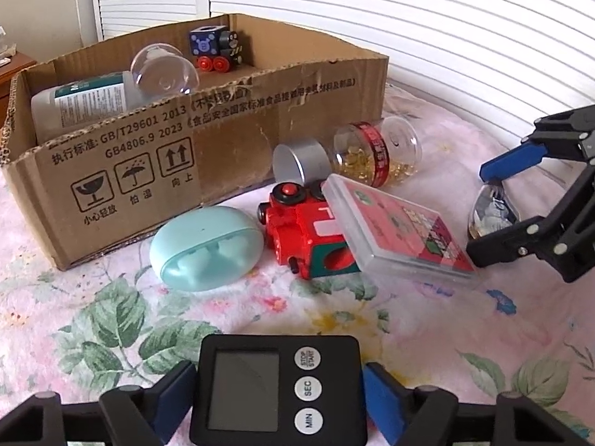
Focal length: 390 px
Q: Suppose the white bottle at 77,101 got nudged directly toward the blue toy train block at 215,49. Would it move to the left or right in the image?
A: right
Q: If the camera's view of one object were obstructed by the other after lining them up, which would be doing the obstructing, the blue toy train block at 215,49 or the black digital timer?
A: the black digital timer
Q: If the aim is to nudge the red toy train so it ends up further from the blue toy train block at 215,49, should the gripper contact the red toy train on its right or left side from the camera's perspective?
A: left
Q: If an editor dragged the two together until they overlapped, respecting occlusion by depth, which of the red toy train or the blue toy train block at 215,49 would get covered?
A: the blue toy train block
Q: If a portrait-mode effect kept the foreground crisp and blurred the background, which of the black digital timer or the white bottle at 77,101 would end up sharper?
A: the black digital timer
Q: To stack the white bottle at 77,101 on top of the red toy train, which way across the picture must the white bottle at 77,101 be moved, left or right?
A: right
